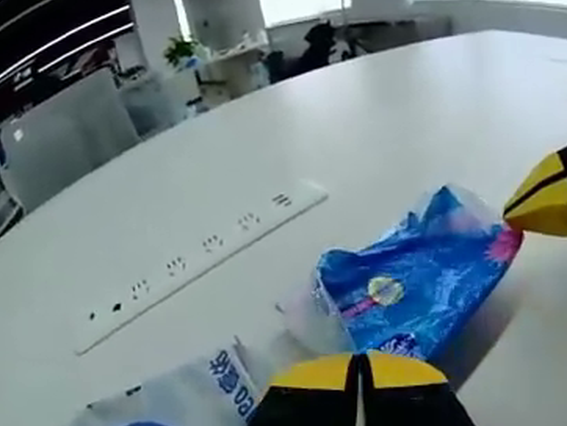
(1) I need the actual distance from point (196, 79) to point (74, 262), not the on-screen one. (in inches) Round it. Say it as you would aloud.
Solution: two hundred inches
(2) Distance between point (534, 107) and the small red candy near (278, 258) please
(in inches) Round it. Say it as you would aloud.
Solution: no small red candy in view
(3) Give the pixel coordinates of a white power strip.
Solution: (205, 265)
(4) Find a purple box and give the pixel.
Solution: not in the image
(5) How far into the scene is point (508, 298), counting from the camera, in inches? Round it. Say it as you would aloud.
Solution: seven inches
